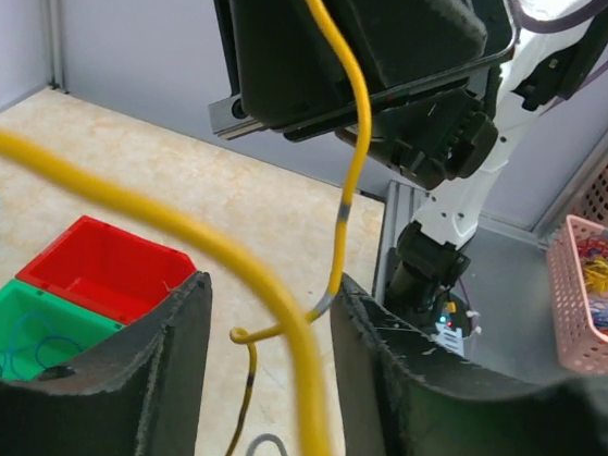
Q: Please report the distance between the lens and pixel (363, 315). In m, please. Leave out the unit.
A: 0.106
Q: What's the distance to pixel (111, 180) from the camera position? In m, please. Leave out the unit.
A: 0.730
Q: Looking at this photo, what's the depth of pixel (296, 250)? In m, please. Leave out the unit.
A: 0.724
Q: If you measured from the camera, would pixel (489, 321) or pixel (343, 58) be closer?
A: pixel (343, 58)
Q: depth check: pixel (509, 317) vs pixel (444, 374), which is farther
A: pixel (509, 317)
